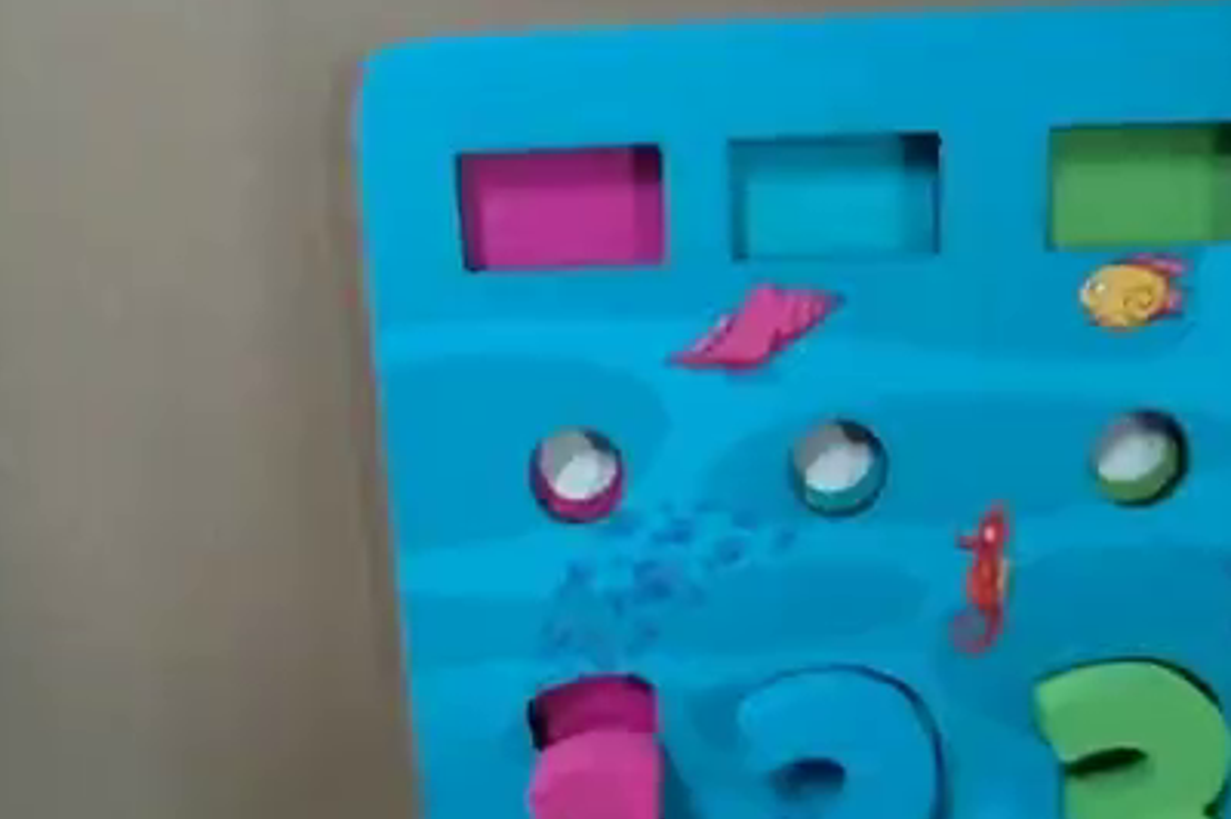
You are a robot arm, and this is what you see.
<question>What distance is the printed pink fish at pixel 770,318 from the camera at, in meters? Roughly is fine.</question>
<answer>0.15 meters.</answer>
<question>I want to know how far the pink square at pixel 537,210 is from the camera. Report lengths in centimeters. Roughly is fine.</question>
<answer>15 centimeters.</answer>
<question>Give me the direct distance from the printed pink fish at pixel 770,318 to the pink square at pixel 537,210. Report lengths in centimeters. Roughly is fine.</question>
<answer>3 centimeters.</answer>
